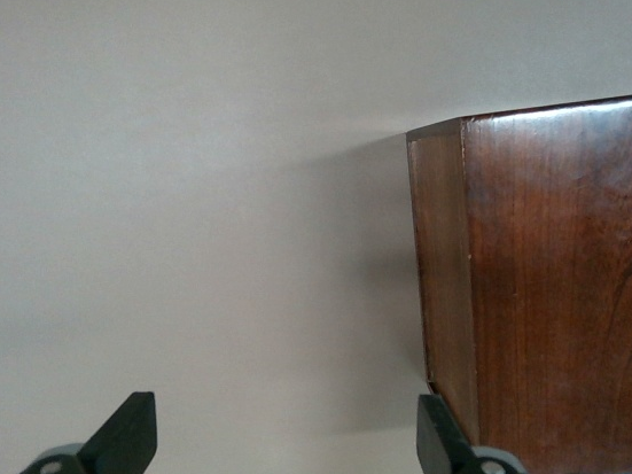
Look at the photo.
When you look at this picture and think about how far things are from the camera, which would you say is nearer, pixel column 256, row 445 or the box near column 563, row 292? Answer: the box near column 563, row 292
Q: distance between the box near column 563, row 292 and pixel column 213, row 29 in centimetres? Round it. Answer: approx. 48 cm
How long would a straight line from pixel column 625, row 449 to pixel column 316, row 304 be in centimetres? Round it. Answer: approx. 36 cm
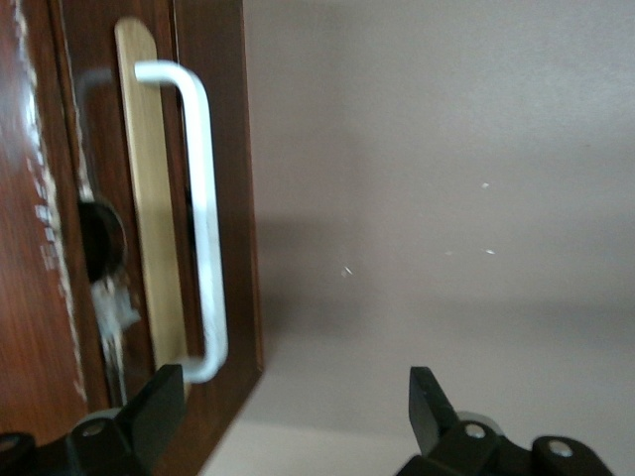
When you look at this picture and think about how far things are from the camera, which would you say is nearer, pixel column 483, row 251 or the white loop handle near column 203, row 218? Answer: the white loop handle near column 203, row 218
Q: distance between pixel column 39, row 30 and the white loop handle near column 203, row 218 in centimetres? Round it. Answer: approx. 9 cm
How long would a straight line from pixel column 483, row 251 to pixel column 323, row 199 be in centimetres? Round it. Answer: approx. 14 cm
